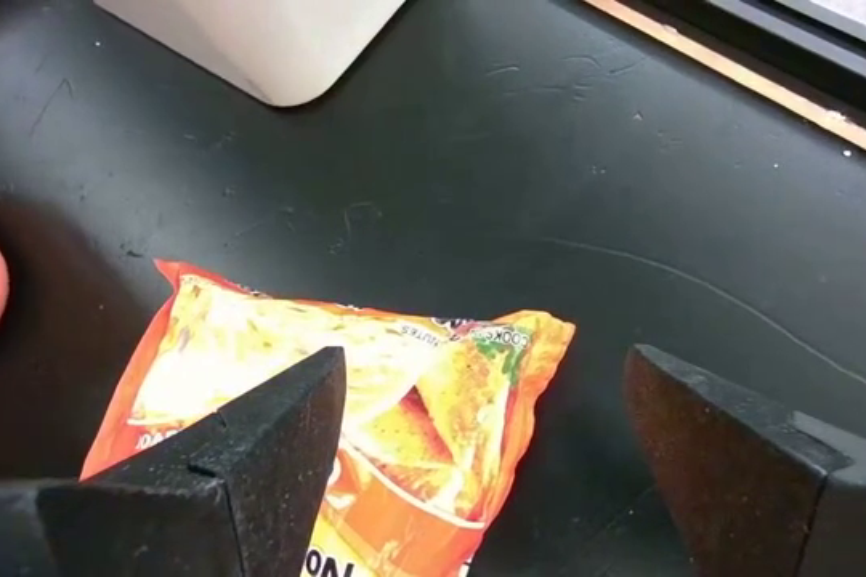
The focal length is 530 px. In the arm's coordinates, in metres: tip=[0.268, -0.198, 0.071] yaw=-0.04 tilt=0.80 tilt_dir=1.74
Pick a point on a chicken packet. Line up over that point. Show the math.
Chicken packet: pixel (446, 377)
Where the gripper would land: (515, 408)
Error right in the picture ≈ -0.018 m
Error up in the picture ≈ 0.008 m
Picture right, in the arm's axes = (cos(yaw), sin(yaw)) = (cos(-0.04), sin(-0.04)) = (0.999, -0.040)
Picture up, in the arm's axes = (-sin(yaw), cos(yaw)) = (0.040, 0.999)
Move = error right × picture right + error up × picture up = -0.018 × (0.999, -0.040) + 0.008 × (0.040, 0.999) = (-0.018, 0.009) m
Goal = tip + move = (0.268, -0.198) + (-0.018, 0.009) = (0.250, -0.189) m
Distance to move = √((-0.018)² + 0.009²) = 0.02012 m
Lined up to begin with (within 0.02 m)? 0.02012 ≥ 0.02, so no
